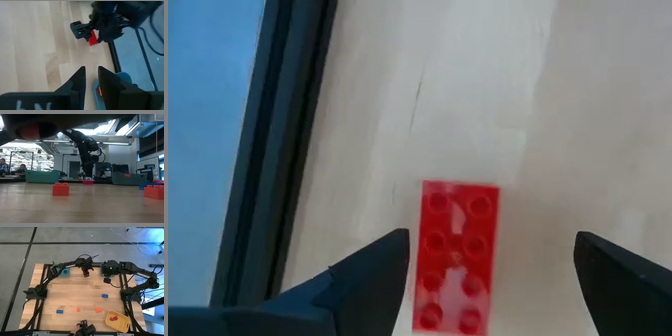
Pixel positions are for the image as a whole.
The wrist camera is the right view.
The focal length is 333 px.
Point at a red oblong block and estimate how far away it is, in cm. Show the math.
Position in the image: (459, 259)
Edges: (448, 335), (461, 182)
Span in the image = √((461 - 448)² + (335 - 182)²) = 154 px
Real span ≈ 6.3 cm
Distance = focal length × real span / span in the image = 333 × 6.3 / 154 = 13.6 cm
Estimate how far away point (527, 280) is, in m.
0.150
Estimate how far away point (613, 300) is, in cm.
8.3
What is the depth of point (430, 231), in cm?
13.4
